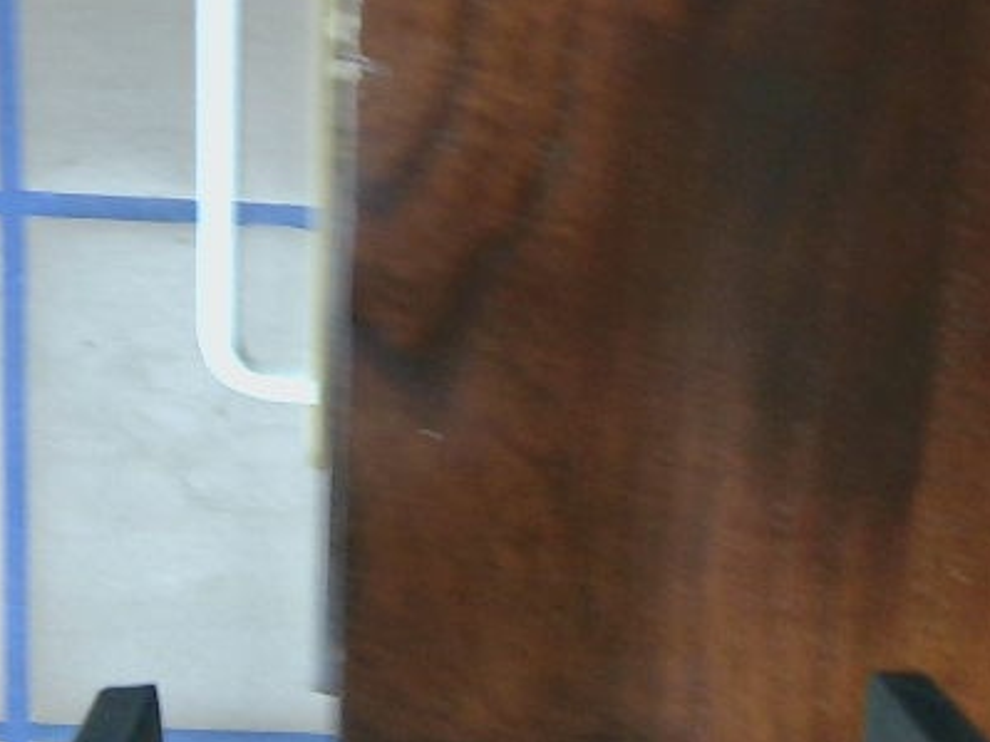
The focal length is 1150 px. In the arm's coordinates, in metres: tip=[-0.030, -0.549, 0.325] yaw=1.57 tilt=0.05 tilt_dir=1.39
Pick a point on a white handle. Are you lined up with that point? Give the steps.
White handle: at (219, 224)
Going straight down, the gripper lands at: (442, 447)
Offset right in the picture ~ -0.080 m
Offset up in the picture ~ 0.049 m
Picture right, in the arm's axes = (cos(yaw), sin(yaw)) = (cos(1.57), sin(1.57)) = (0.001, 1.000)
Picture up, in the arm's axes = (-sin(yaw), cos(yaw)) = (-1.000, 0.001)
Move = offset right * picture right + offset up * picture up = -0.080 * (0.001, 1.000) + 0.049 * (-1.000, 0.001) = (-0.049, -0.080) m
New position = tip + move = (-0.030, -0.549) + (-0.049, -0.080) = (-0.079, -0.629) m
Distance to move = sqrt((-0.049)**2 + (-0.080)**2) = 0.094 m
Lined up (within 0.02 m)? 0.094 >= 0.02, so no
